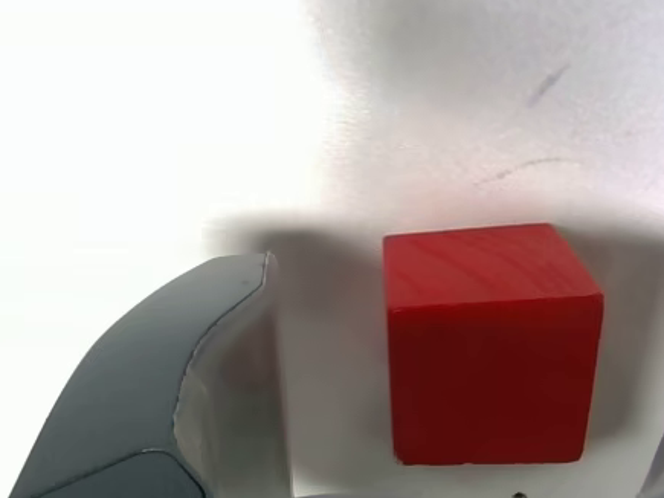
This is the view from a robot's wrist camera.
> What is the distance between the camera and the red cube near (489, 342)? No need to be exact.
It's about 113 mm away.
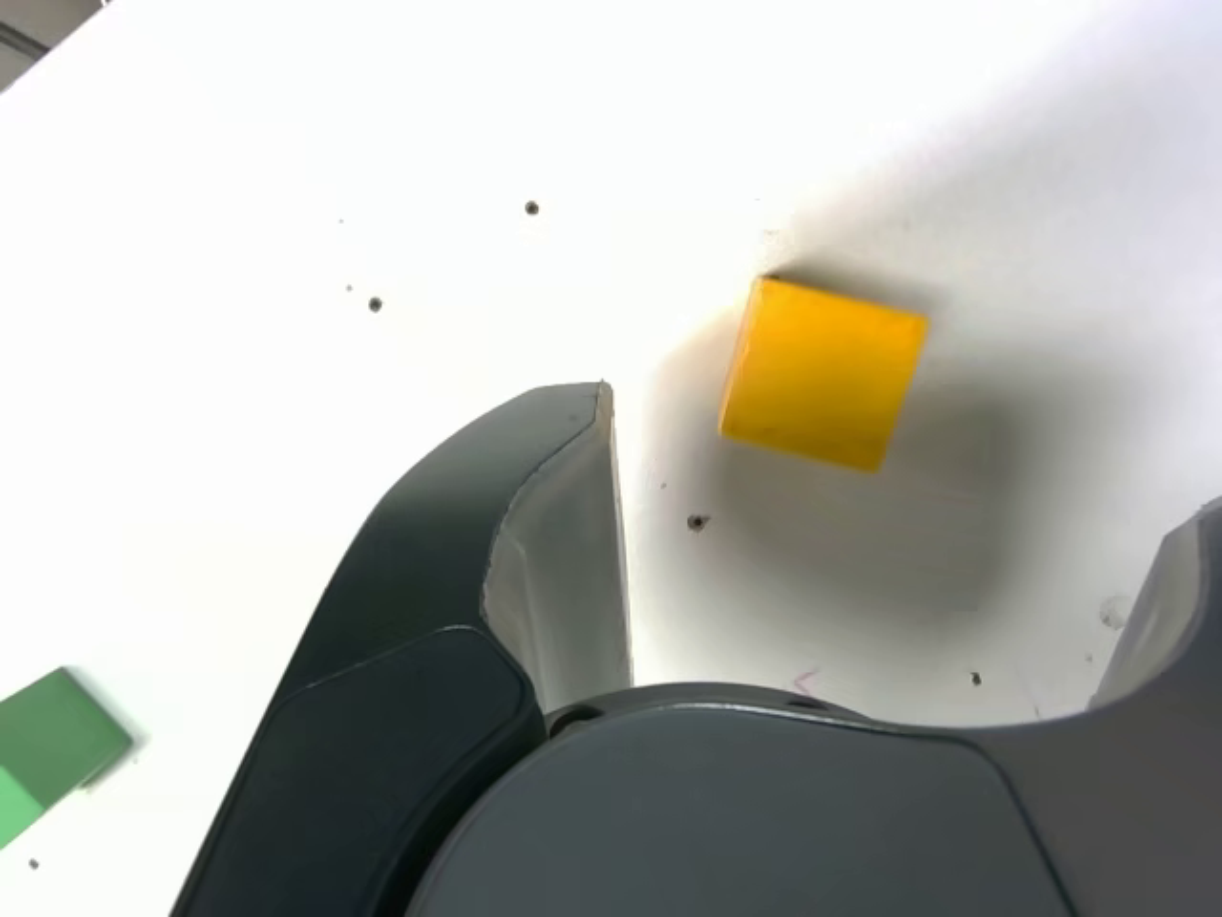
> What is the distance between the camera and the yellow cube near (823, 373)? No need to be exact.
It's about 185 mm away.
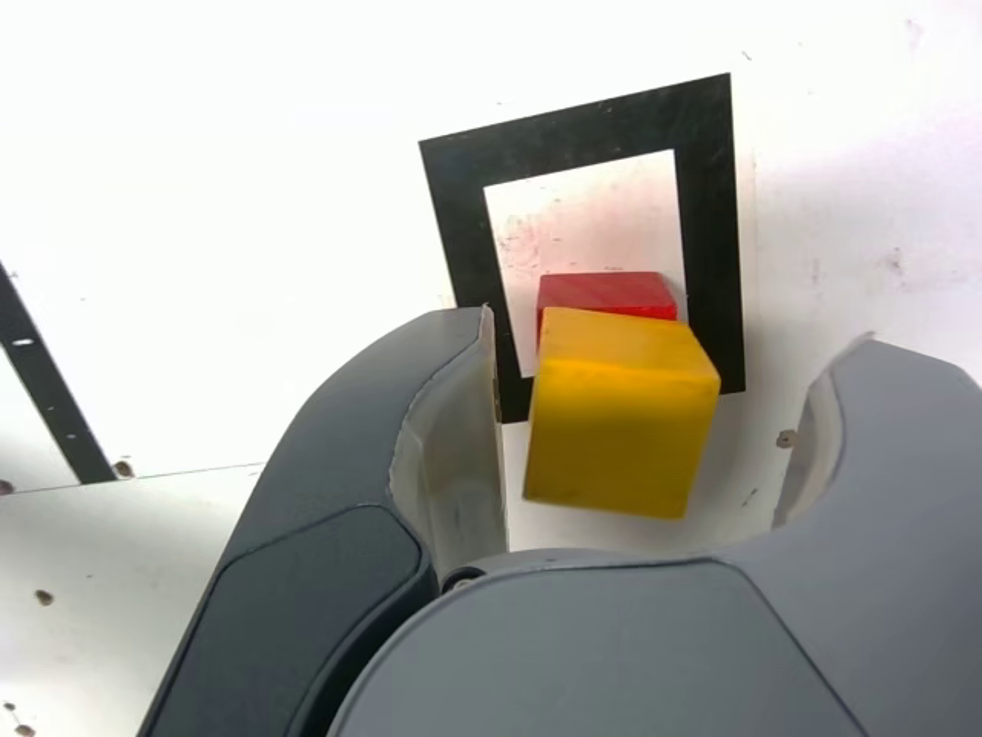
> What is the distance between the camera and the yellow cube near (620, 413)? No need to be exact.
It's about 136 mm away.
